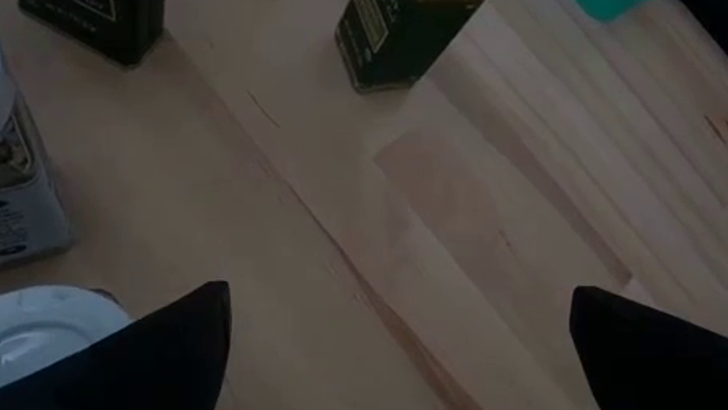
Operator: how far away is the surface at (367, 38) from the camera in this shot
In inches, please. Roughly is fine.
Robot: 10 in
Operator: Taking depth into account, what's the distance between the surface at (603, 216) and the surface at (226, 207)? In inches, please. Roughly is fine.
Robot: 9 in
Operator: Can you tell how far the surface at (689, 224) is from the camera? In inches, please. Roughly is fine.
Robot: 14 in
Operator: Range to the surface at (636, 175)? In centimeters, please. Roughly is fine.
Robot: 34 cm
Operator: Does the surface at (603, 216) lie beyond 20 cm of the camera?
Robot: yes
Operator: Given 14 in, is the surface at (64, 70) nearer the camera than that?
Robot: yes
